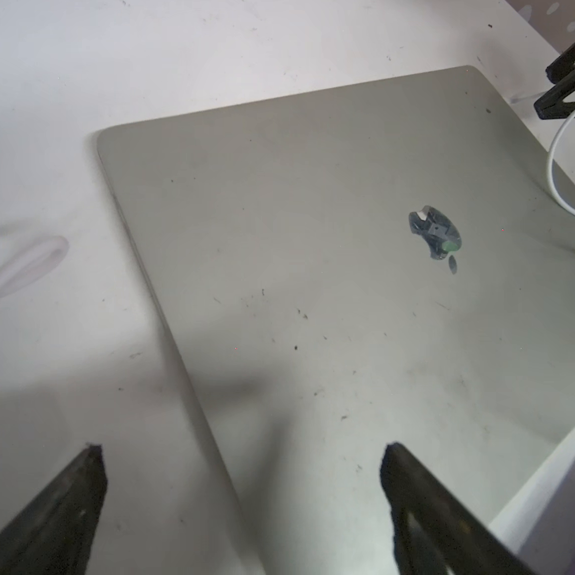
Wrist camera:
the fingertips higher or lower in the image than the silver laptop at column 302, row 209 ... lower
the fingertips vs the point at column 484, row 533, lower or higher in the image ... higher
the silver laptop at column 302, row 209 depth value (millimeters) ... 166
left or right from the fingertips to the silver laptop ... right
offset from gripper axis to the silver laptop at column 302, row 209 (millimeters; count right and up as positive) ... (32, 38)
